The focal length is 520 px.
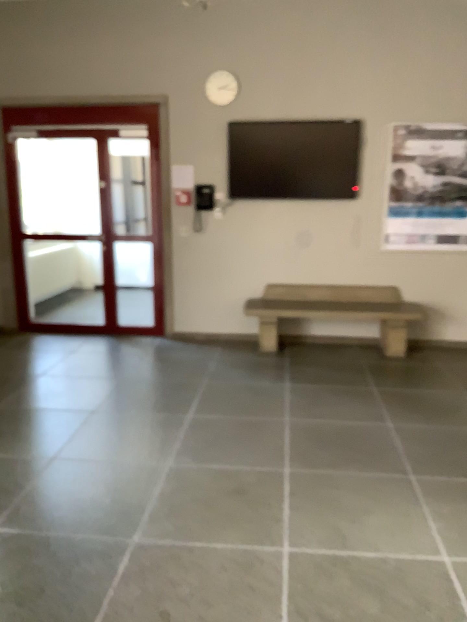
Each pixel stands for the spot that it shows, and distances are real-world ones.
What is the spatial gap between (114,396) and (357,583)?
240 cm

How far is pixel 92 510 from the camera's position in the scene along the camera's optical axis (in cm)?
258

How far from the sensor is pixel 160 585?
6.87 feet

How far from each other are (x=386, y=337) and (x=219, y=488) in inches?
107

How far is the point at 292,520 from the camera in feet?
8.19

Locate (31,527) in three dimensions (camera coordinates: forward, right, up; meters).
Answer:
(2.45, -0.94, -1.05)

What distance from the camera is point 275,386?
422 cm

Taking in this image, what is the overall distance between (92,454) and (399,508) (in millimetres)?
1737

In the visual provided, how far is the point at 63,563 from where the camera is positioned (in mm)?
2219

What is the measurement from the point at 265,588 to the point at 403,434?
1.64 metres

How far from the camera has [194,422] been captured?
3539 mm

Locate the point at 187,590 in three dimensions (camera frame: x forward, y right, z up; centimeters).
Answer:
(206, -18, -113)

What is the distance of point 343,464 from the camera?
9.86 ft

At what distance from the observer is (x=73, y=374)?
446 centimetres

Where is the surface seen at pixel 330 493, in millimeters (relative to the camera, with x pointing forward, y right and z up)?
(2719, 510, -983)

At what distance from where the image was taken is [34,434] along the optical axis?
11.0 ft

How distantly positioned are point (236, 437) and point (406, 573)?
1386 mm
